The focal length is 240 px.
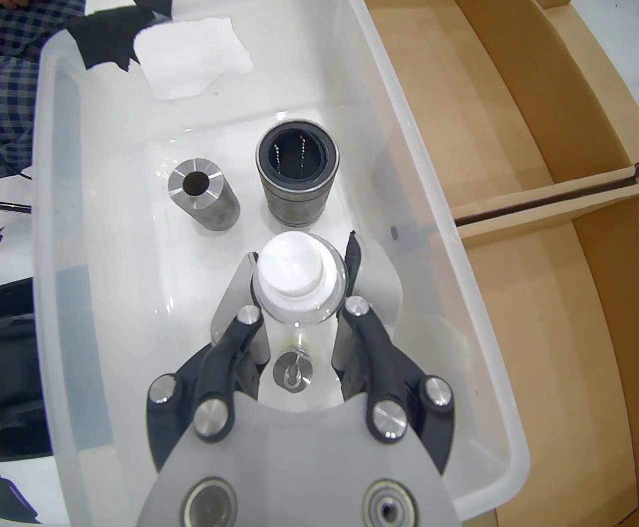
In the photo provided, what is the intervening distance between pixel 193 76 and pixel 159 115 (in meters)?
0.051

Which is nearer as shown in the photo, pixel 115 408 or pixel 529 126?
pixel 115 408

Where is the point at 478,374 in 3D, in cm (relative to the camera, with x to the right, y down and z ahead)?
(7.8, 5.7, 10.6)

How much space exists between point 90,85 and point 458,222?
265mm

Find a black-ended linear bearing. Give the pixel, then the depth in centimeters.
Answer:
(297,172), 18.0 centimeters

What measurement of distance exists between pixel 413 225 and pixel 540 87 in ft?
0.813

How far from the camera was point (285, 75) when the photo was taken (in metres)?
0.194

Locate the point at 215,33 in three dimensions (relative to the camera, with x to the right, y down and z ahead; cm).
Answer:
(-6.4, -14.6, 15.0)

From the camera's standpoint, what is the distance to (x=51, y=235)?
0.106m

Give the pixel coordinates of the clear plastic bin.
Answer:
[400,130]

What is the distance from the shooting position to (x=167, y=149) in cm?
21.9

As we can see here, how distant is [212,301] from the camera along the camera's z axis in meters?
0.196

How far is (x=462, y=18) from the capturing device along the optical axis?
268mm

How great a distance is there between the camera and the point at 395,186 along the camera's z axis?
0.143m

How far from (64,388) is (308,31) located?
0.822ft

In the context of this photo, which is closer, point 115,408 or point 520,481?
point 520,481

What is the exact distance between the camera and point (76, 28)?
0.401 feet

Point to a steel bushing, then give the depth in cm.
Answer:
(201,193), 16.9 cm

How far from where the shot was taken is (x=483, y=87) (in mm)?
247

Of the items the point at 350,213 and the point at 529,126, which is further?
the point at 529,126
